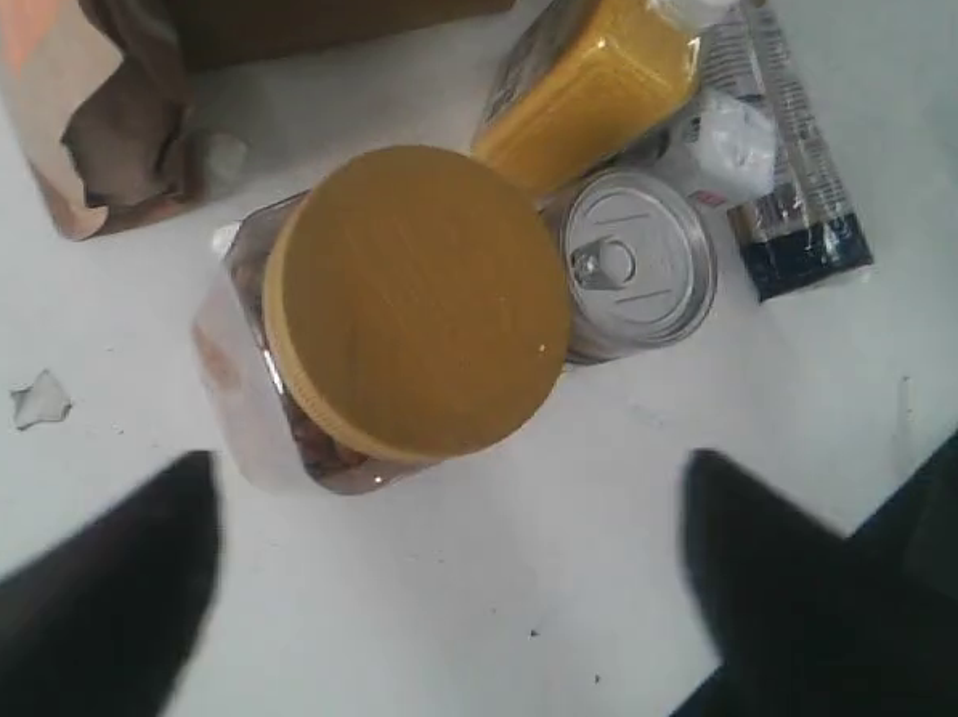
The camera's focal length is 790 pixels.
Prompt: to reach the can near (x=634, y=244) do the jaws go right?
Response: Yep.

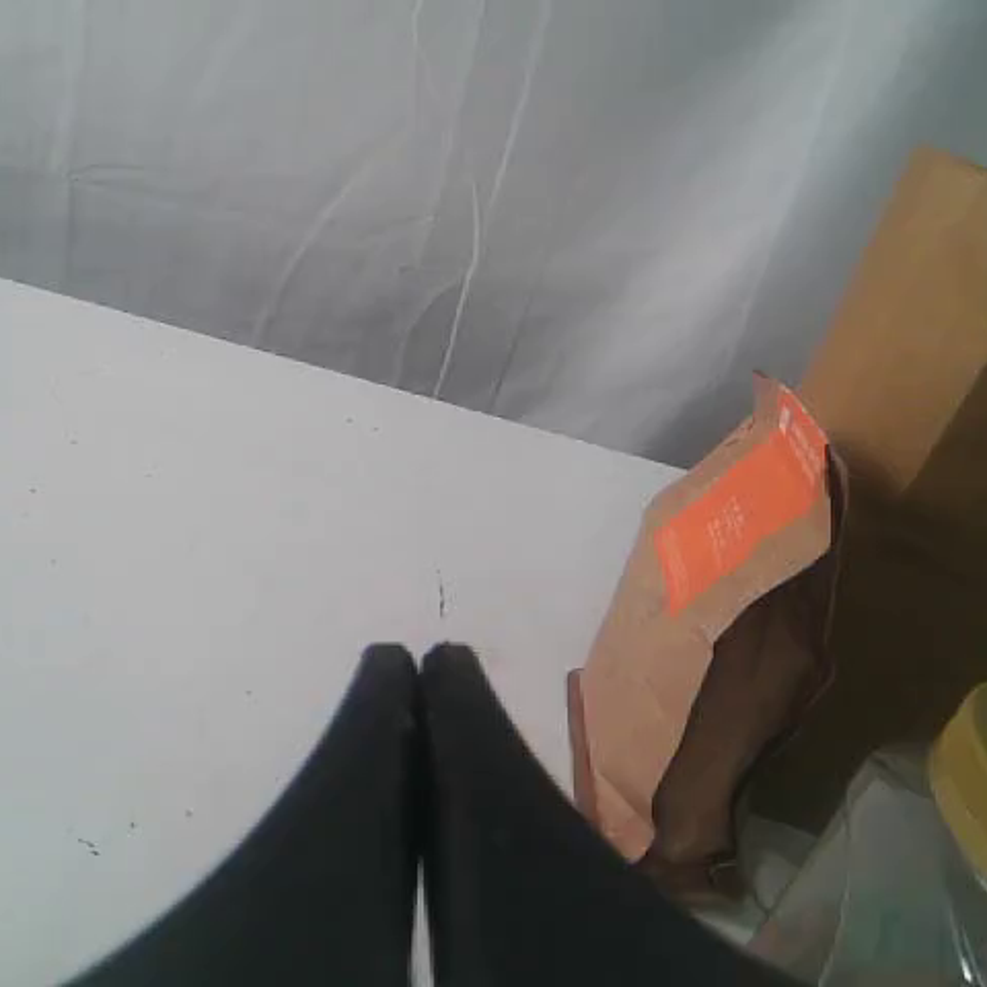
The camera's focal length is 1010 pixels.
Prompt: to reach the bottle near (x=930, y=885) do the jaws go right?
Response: Yep.

